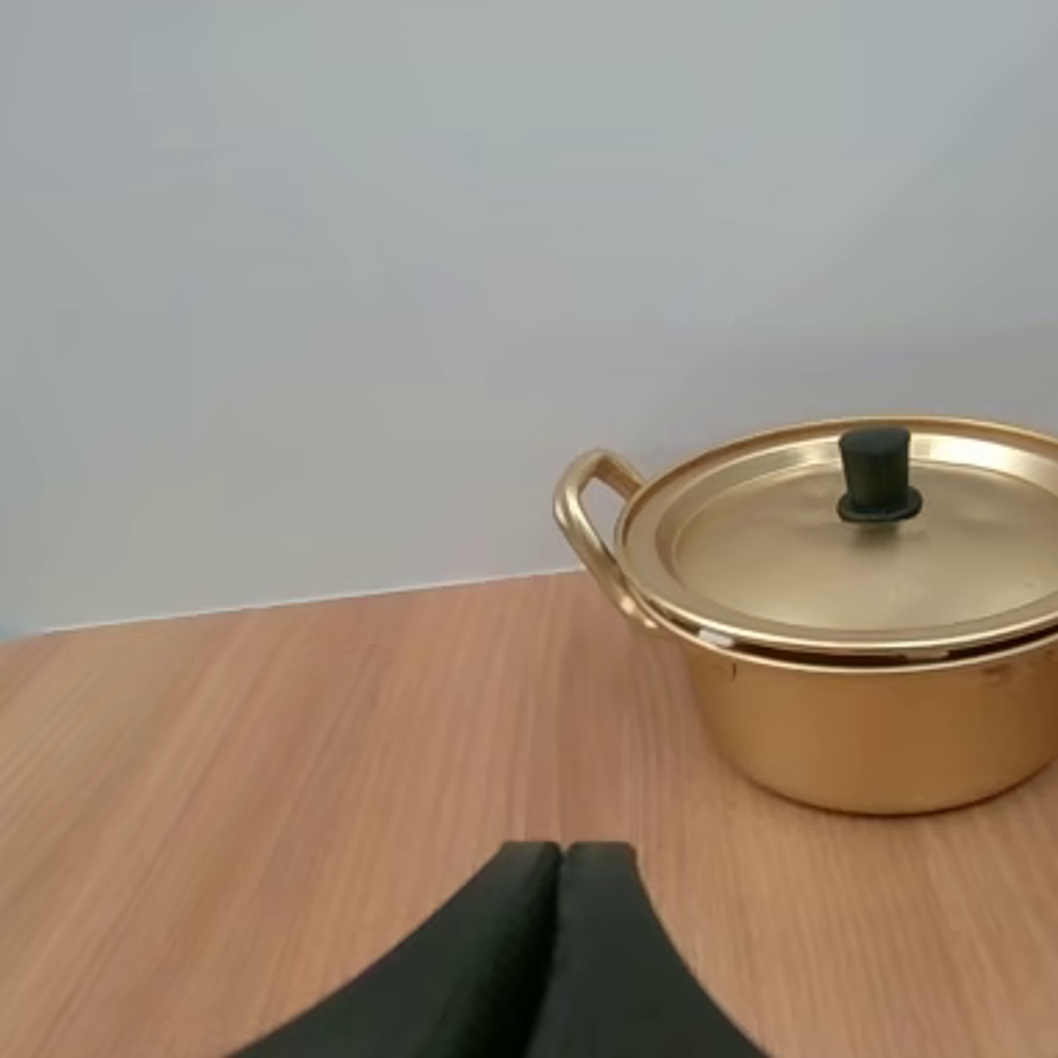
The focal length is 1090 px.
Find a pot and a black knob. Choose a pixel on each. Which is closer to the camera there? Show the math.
Pot: pixel (887, 717), depth ≈ 29.8 cm
Black knob: pixel (878, 470), depth ≈ 33.0 cm
Comparison: 29.8 < 33.0
Closer: pot
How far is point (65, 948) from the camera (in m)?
0.323
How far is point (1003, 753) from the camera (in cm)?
31.6
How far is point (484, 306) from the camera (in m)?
0.442
